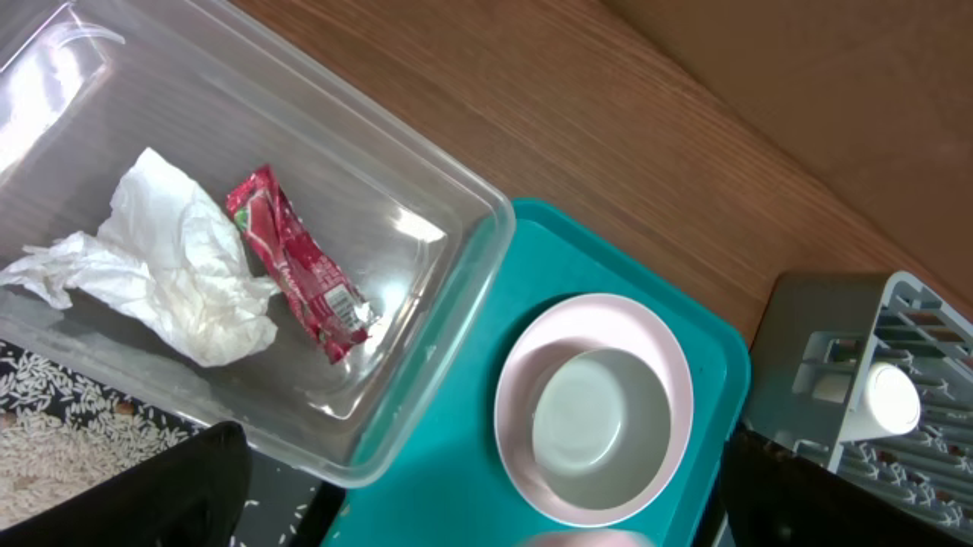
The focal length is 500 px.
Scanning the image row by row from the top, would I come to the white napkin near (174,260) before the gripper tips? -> Yes
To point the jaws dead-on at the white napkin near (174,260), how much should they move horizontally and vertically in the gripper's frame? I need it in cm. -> Left 18.6 cm / down 4.8 cm
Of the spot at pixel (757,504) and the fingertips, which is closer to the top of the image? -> The fingertips
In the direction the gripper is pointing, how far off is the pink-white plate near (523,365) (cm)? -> Approx. 25.2 cm
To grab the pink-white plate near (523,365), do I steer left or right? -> Right
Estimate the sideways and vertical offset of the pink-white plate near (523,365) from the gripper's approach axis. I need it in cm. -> Right 2.8 cm / down 16.6 cm
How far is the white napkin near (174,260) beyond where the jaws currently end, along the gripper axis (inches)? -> Approx. 7.6 in
